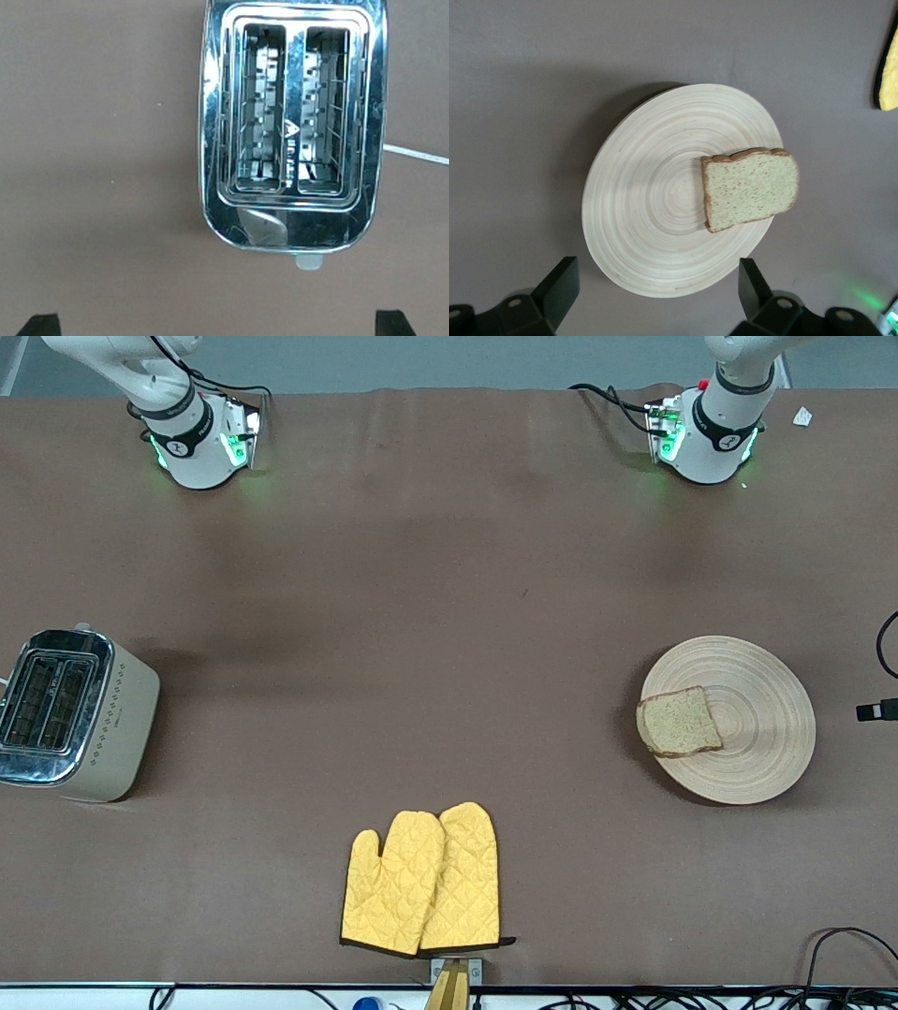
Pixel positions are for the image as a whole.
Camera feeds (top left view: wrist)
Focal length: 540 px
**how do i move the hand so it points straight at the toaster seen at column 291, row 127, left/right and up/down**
Right by 44mm and up by 27mm.

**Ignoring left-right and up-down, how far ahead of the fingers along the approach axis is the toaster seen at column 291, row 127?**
284mm.

